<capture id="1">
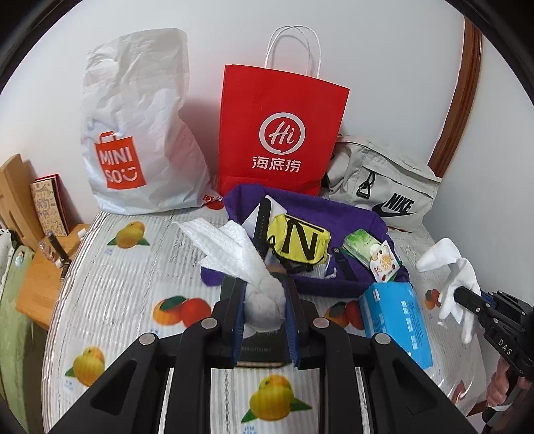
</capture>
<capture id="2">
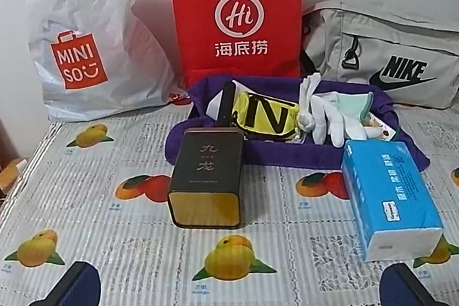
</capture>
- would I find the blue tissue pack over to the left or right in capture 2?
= right
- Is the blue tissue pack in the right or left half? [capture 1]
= right
